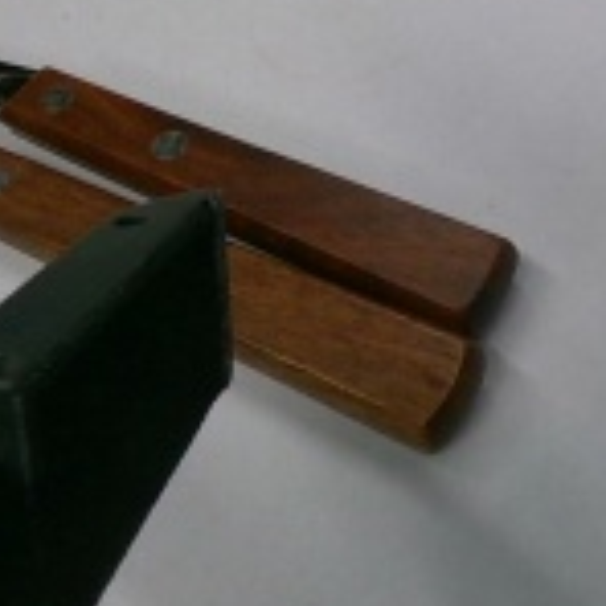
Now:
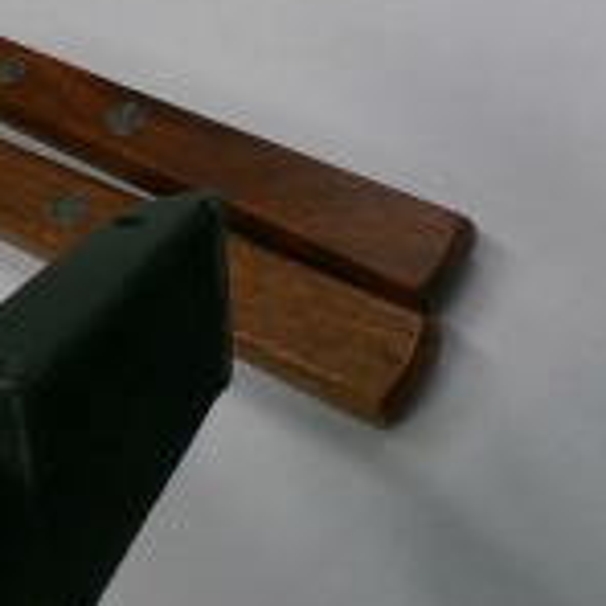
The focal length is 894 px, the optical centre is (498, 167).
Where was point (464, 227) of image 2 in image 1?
[506, 250]
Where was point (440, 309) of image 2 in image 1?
[482, 333]
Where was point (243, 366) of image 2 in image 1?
[284, 387]
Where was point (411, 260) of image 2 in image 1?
[453, 283]
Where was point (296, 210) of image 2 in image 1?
[339, 235]
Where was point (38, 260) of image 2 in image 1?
hidden
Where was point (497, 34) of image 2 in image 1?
[535, 56]
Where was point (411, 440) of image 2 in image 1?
[455, 465]
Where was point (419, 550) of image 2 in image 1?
[466, 576]
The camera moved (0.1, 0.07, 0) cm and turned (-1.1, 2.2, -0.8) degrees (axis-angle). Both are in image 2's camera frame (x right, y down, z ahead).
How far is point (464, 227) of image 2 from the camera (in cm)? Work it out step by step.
In image 1: (506, 250)
Lens distortion: small
With the camera's turn undone = (506, 250) rotated by (1.1, -2.2, 0.8) degrees = (471, 233)
Shift in x = 471 − 464 = 7 px, too small to triangulate
Depth ≈ 13.2 cm
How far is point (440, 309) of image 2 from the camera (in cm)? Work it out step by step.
In image 1: (482, 333)
Lens distortion: small
With the camera's turn undone = (482, 333) rotated by (1.1, -2.2, 0.8) degrees = (446, 315)
Shift in x = 446 − 440 = 6 px, too small to triangulate
Depth ≈ 13.3 cm
